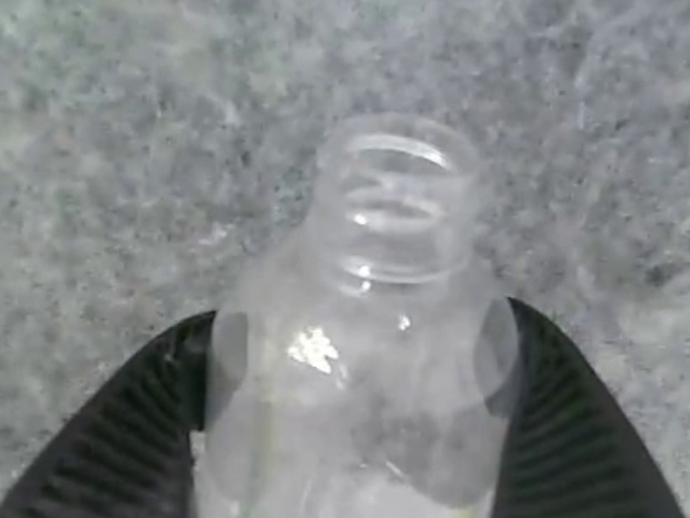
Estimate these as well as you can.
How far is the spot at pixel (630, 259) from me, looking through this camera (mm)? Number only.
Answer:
155
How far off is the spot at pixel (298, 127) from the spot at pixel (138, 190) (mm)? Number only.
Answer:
31
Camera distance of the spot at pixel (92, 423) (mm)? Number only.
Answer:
104
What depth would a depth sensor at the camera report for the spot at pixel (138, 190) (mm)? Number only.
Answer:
142
